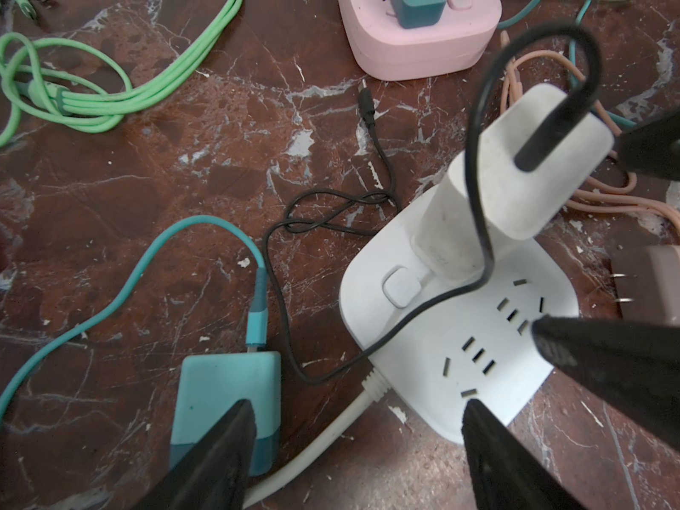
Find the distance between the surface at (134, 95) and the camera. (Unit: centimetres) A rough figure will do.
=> 18 cm
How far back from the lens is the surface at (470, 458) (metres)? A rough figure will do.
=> 0.09 m
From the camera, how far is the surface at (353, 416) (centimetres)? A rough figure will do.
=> 14 cm
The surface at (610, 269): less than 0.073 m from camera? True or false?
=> false
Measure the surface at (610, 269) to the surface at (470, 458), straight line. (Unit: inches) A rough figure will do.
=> 6 in
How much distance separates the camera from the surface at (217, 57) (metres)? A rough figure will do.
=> 0.20 m
